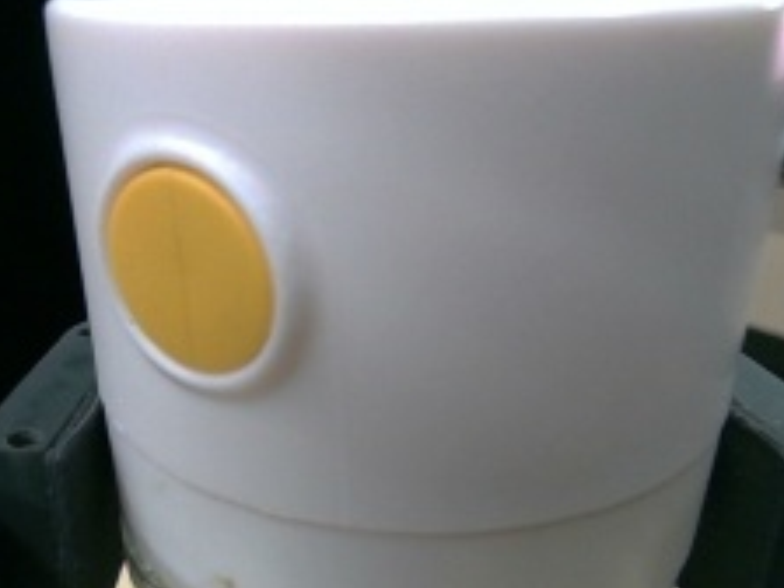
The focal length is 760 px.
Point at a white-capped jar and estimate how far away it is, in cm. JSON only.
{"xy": [428, 323], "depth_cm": 5.4}
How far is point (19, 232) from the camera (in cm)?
136.9
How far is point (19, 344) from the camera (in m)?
1.449
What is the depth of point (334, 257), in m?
0.052
